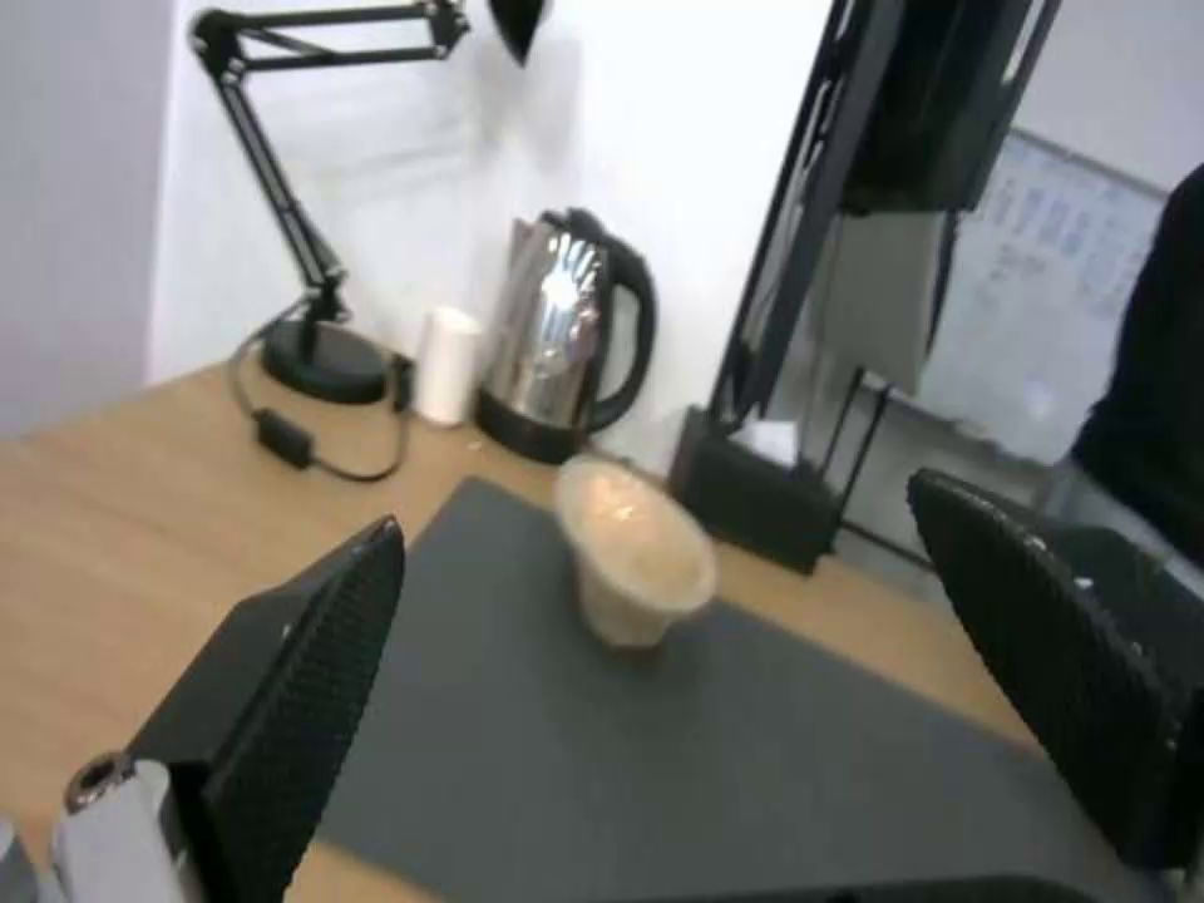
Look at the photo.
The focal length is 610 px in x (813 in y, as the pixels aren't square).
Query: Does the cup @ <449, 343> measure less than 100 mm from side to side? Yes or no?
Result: yes
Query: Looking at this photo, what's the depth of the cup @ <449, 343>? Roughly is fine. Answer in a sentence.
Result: It's roughly 697 mm from the lens.
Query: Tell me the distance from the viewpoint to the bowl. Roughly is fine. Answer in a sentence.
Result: The depth is 583 mm.
